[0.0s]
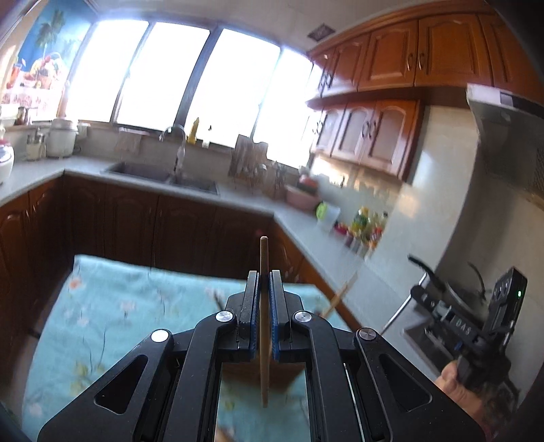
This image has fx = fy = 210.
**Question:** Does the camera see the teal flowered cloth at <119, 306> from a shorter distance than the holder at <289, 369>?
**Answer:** no

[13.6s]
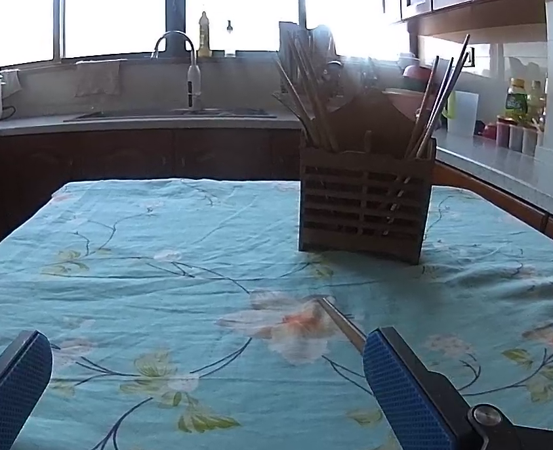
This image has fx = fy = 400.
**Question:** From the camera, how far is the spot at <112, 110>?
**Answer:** Around 177.1 cm.

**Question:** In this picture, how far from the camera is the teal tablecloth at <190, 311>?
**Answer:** The camera is 32.0 cm from the teal tablecloth at <190, 311>.

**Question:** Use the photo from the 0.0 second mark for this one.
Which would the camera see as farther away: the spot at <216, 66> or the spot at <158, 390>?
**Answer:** I think the spot at <216, 66>.

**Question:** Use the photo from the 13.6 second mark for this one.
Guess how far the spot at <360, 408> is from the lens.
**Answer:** It's about 22.8 cm away.

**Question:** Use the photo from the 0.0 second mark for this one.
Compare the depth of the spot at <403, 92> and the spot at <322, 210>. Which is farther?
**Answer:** Probably the spot at <322, 210>.

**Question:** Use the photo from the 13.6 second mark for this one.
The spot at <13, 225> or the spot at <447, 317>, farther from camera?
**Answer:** That would be the spot at <13, 225>.

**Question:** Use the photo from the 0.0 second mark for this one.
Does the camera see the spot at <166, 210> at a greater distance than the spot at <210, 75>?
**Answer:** no

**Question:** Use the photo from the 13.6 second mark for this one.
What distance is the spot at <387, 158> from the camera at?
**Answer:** 40.8 cm from the camera.

